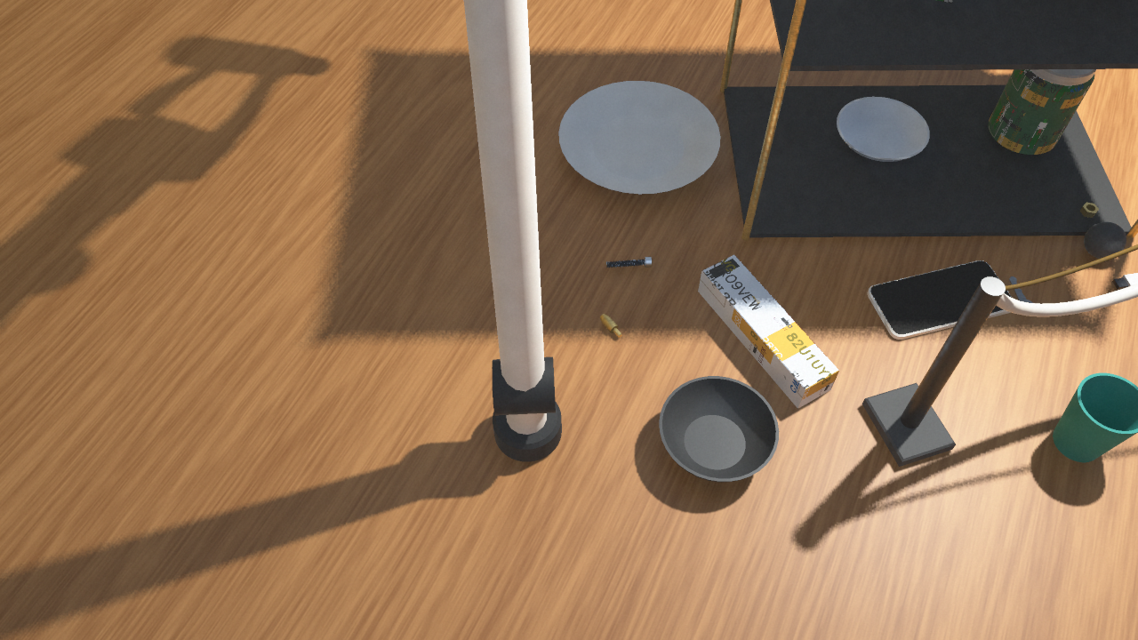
How far away does the plug at (610, 324) sit from the point where this was shot?
Answer: ~39.6 inches.
What distance is there between the bowl at (883, 129) and the ball at (1104, 239)?
Answer: ~11.5 inches.
Estimate depth: the point at (789, 438).
Answer: ~36.9 inches.
What's the distance from my viewpoint to the point at (841, 230)?
Answer: ~42.9 inches.
The bolt at (630, 263) is how far from the plug at (610, 324)?
Answer: ~3.6 inches.
I need the actual distance from the point at (1058, 195) to the point at (409, 552), not the on-screen one.
Answer: ~34.4 inches.
I want to know how far the bowl at (883, 129) is from the camera.
Answer: ~46.5 inches.
distance camera the point at (993, 229)
Answer: ~42.9 inches.
